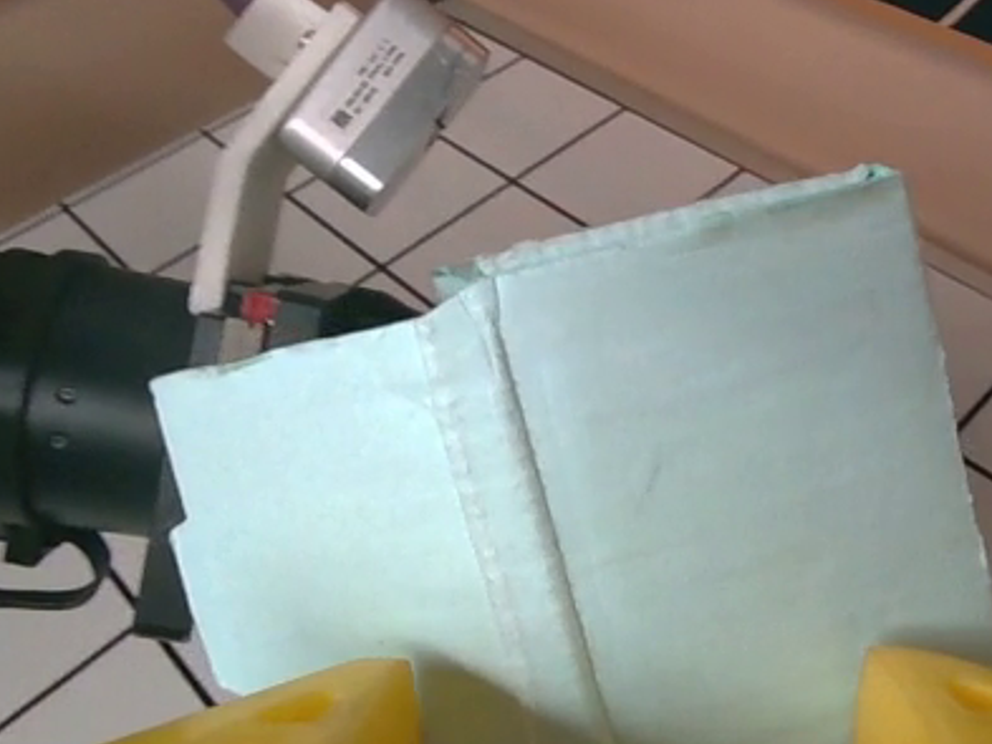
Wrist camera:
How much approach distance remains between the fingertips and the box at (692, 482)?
0.6 cm.
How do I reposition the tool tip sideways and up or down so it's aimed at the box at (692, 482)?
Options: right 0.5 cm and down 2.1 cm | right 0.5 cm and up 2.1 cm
right 0.5 cm and up 2.1 cm
